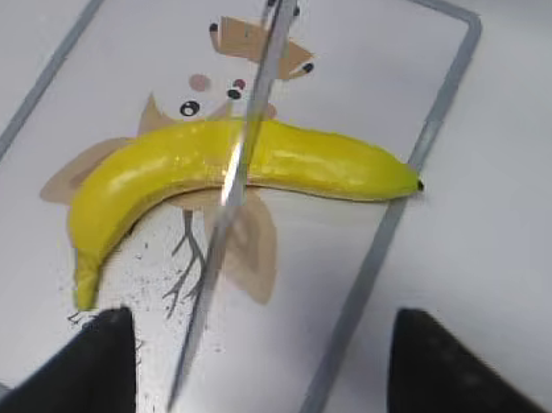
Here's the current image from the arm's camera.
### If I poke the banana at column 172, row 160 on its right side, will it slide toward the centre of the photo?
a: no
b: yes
a

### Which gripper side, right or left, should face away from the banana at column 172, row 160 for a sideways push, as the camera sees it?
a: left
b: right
b

